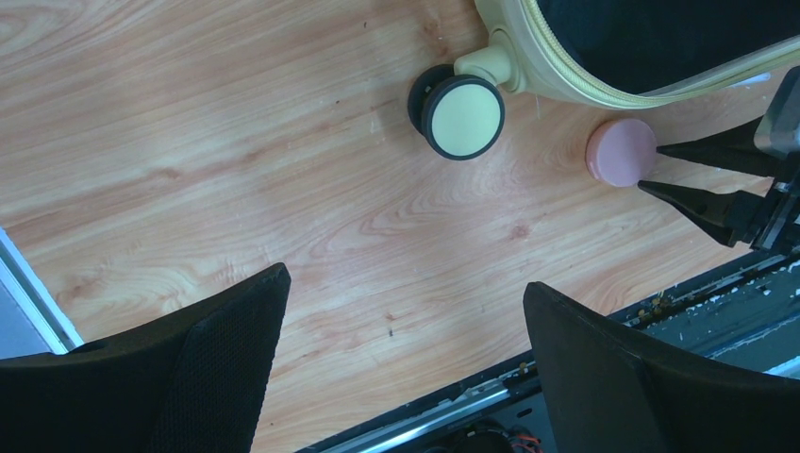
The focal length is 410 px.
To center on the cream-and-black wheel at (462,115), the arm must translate right.
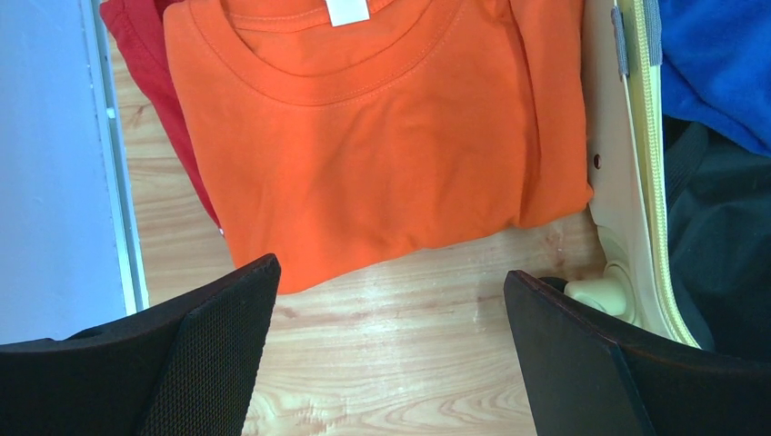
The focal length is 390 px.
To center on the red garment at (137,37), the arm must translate left.
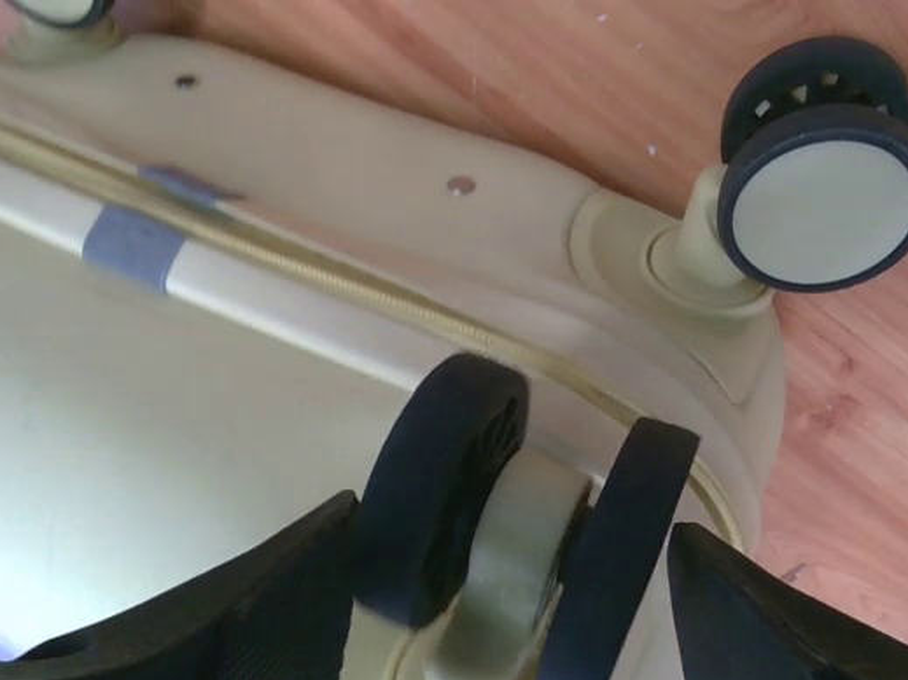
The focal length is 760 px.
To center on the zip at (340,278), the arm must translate left.
